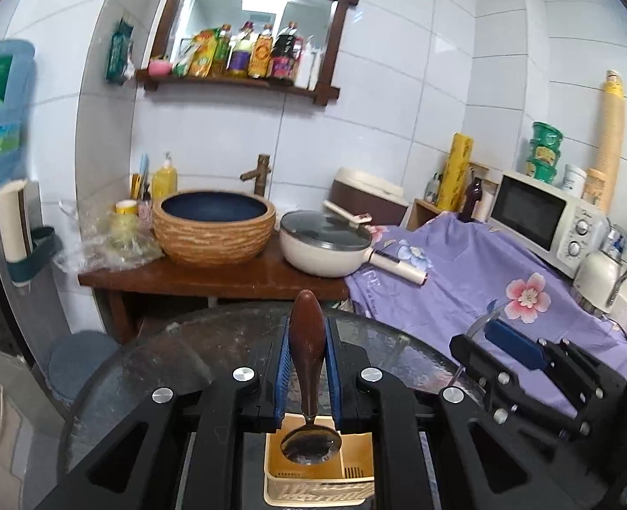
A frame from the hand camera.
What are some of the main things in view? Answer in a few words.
Spoon, basin, pan, microwave, bottles, purple cloth

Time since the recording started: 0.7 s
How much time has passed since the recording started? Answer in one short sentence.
0.7 s have passed since the recording started.

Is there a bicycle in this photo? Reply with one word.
No

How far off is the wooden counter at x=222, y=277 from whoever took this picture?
68.3 cm

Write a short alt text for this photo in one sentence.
A black gripper holds a spoon upright over a cream plastic holder in a tiled kitchen.

